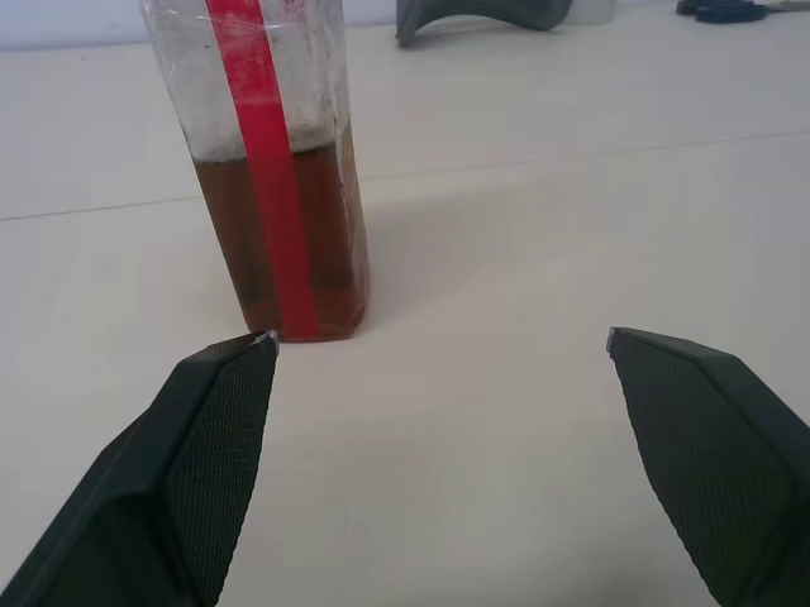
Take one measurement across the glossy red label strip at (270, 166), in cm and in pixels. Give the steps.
Actual size ≈ 1.3 cm
Edge pixels: (250, 171), (292, 161)
Size in pixels = √((292 − 250)² + (171 − 161)²) = 43 px
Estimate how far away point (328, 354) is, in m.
0.183
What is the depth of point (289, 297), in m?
0.172
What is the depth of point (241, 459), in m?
0.079
